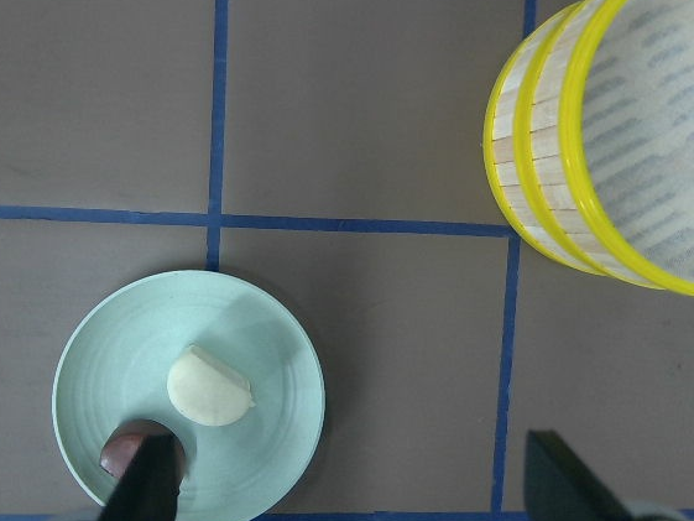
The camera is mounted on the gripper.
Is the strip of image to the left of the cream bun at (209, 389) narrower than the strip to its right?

yes

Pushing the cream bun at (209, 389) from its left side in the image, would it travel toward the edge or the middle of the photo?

the middle

